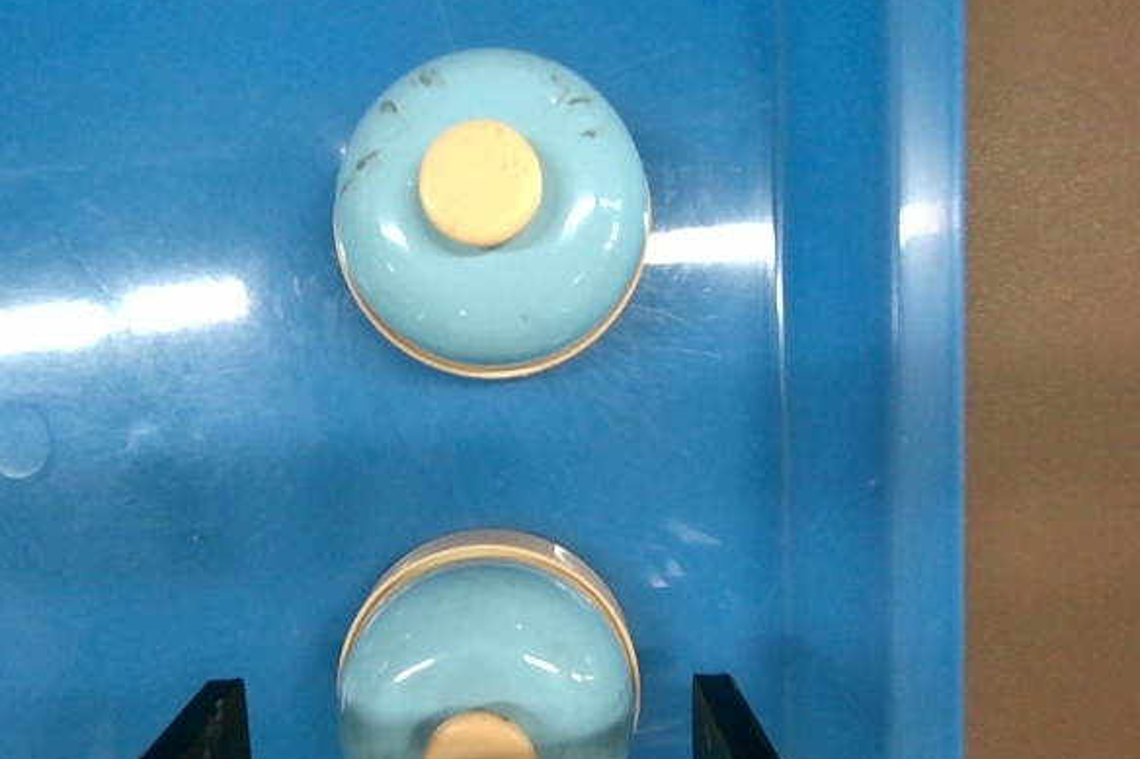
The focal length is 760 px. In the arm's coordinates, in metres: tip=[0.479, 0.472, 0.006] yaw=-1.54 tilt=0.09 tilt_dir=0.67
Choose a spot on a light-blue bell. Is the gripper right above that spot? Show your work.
Light-blue bell: pixel (487, 697)
Going straight down, the gripper lands at: (470, 689)
Offset right in the picture ~ 0.006 m
Offset up in the picture ~ 0.012 m
Picture right, in the arm's axes = (cos(yaw), sin(yaw)) = (cos(-1.54), sin(-1.54)) = (0.031, -1.000)
Picture up, in the arm's axes = (-sin(yaw), cos(yaw)) = (1.000, 0.031)
Move = offset right * picture right + offset up * picture up = 0.006 * (0.031, -1.000) + 0.012 * (1.000, 0.031) = (0.012, -0.006) m
New position = tip + move = (0.479, 0.472) + (0.012, -0.006) = (0.491, 0.466) m
Distance to move = sqrt(0.012**2 + (-0.006)**2) = 0.013 m
Lined up (within 0.02 m)? 0.013 < 0.02, so yes
